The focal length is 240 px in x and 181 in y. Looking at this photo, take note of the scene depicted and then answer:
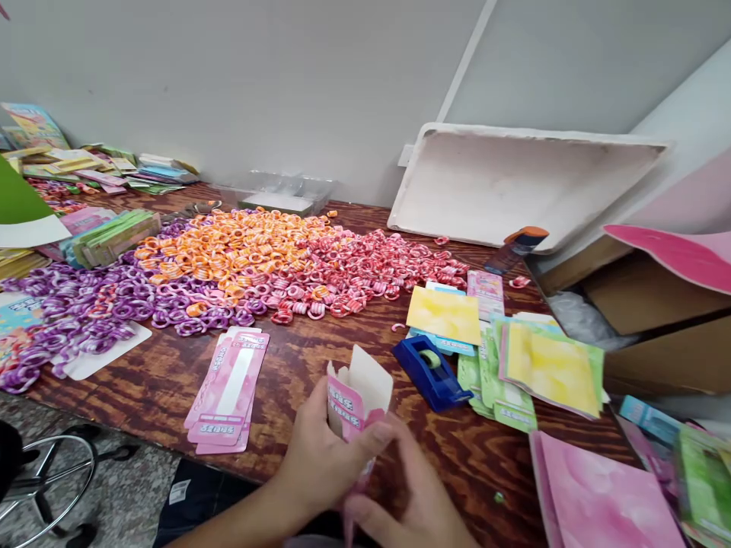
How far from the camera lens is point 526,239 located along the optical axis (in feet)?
2.577

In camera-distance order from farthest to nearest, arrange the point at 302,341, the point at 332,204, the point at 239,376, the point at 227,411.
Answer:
the point at 332,204 → the point at 302,341 → the point at 239,376 → the point at 227,411

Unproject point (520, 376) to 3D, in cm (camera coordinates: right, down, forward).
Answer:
(27.1, 24.6, 49.6)

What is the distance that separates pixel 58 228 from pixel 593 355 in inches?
53.67

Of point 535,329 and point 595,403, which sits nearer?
point 595,403

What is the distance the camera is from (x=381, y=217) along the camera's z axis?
112.0 cm

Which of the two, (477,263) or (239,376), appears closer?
(239,376)

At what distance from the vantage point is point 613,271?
79.3 centimetres

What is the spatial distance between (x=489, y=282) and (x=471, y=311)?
0.778ft

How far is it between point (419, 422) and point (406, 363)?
12.4 cm

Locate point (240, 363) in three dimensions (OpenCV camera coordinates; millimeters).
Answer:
(-245, 233, 430)

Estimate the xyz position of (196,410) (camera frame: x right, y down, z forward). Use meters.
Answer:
(-0.280, 0.303, 0.349)

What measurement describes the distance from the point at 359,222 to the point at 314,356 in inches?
29.76

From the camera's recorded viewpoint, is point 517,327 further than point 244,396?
Yes

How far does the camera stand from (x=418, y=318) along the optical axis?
1.910 feet

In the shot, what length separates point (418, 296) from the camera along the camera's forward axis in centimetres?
65.3

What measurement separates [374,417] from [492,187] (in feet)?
3.499

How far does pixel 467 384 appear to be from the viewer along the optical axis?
0.497 m

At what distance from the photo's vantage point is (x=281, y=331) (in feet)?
1.704

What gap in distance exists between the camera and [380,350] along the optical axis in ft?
1.754

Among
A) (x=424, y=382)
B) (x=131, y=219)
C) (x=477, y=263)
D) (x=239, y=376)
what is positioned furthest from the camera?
(x=477, y=263)

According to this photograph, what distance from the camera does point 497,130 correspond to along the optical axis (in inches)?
28.99

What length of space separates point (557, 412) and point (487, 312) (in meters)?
0.268
